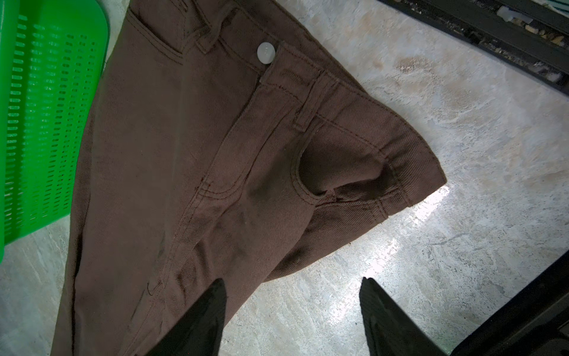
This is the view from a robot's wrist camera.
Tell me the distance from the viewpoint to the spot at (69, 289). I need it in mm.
332 mm

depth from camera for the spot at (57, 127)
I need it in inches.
9.3 in

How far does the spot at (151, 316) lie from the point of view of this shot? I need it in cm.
29.4 cm

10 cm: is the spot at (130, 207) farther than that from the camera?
yes

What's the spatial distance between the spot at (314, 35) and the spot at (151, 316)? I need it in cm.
40.5 cm

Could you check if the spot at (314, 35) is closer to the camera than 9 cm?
no

